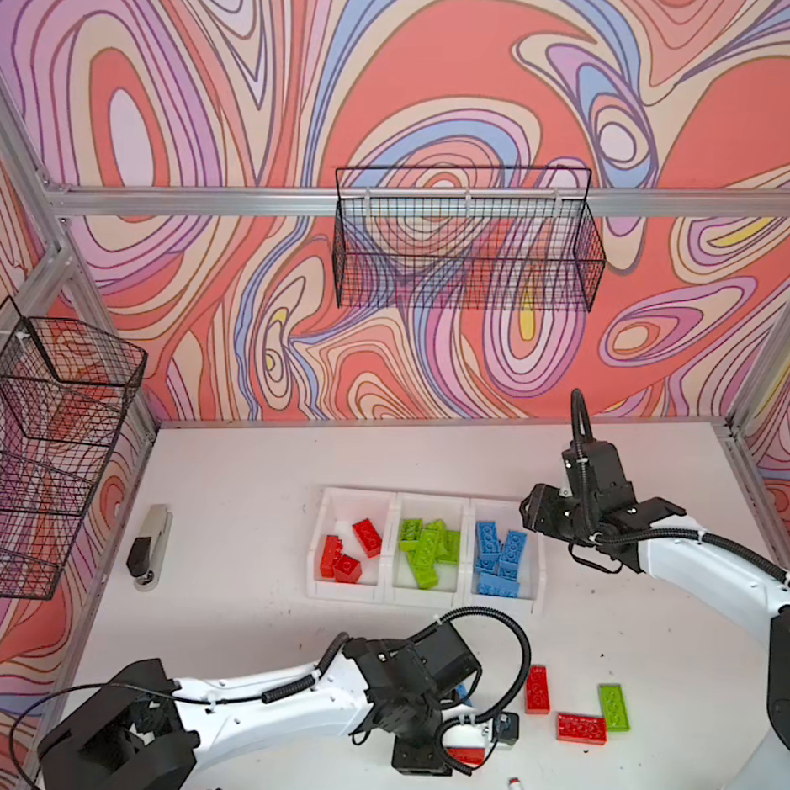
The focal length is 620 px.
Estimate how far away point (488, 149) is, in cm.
90.4
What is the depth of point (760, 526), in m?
1.113
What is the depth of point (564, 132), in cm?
88.3
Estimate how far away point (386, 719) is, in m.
0.599
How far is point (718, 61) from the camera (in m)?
0.817
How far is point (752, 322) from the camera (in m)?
1.118
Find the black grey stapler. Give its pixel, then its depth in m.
(145, 559), 0.990 m
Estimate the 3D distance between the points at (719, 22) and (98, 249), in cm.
94.6
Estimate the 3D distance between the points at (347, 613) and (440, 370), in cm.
50.6
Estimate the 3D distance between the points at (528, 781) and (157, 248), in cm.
97.3
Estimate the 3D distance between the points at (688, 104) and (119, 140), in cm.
79.7
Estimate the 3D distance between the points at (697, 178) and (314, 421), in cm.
79.7
